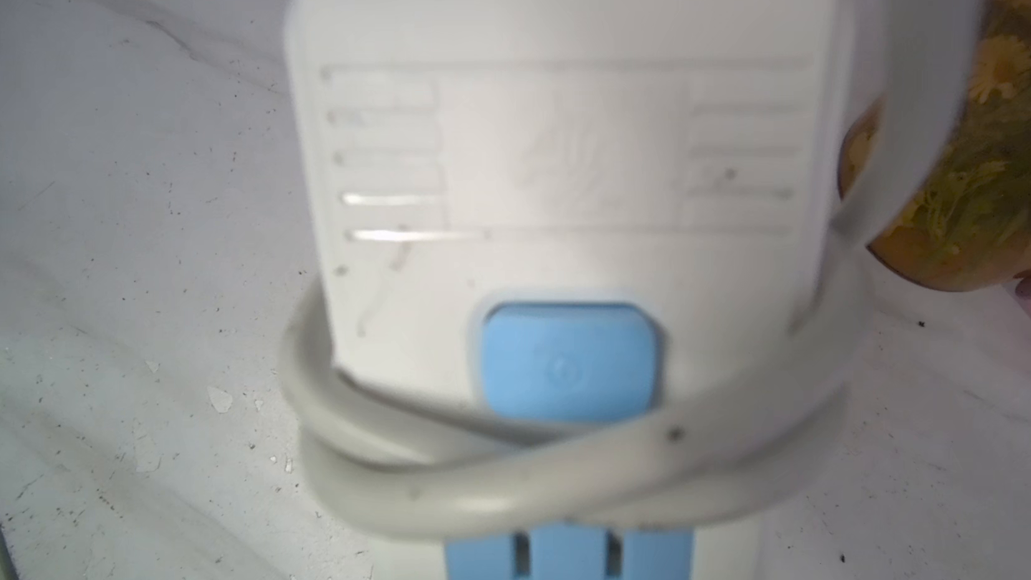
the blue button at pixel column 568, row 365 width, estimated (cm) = 1.4
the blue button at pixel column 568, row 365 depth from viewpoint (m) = 0.052
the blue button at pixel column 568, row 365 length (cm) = 2.2
